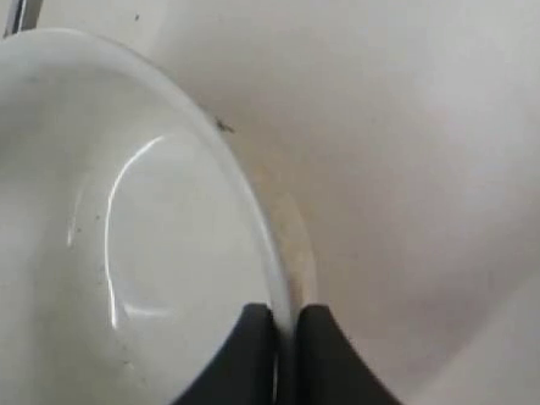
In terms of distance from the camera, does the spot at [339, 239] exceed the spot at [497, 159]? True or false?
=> true
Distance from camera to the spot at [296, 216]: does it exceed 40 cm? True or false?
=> false
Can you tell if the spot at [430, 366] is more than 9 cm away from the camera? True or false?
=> true
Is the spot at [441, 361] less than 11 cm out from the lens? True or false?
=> false
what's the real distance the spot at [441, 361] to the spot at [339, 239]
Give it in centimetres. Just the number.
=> 4.3
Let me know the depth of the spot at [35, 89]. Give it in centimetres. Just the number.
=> 15.7
